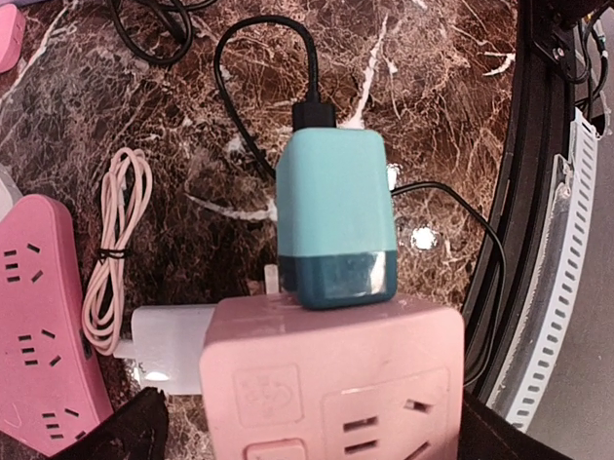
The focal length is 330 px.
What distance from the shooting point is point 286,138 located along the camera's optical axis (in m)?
0.182

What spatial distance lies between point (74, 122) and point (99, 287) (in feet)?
0.325

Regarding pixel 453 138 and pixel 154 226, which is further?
pixel 453 138

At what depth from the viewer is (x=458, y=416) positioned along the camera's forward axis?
0.067 meters

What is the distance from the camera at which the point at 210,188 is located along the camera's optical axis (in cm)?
17.2

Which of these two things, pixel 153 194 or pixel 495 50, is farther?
pixel 495 50

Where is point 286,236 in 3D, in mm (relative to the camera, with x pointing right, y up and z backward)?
(-5, -2, -85)

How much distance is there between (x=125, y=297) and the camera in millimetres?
159

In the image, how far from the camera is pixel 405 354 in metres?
0.065

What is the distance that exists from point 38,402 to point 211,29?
0.233 metres

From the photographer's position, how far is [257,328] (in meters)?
0.066

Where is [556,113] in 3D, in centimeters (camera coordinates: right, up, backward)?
(22.6, 10.5, -23.1)

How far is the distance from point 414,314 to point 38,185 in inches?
7.98

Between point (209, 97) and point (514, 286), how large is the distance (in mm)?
237

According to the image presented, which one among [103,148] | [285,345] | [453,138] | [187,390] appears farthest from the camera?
[453,138]

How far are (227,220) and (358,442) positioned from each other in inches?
5.24

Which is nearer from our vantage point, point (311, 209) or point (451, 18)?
point (311, 209)

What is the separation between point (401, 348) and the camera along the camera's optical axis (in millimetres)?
65

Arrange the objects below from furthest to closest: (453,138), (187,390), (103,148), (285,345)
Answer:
(453,138) → (103,148) → (187,390) → (285,345)

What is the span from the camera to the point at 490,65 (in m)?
0.218

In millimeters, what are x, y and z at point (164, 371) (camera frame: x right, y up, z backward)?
(-63, -63, -130)

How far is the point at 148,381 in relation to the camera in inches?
5.06
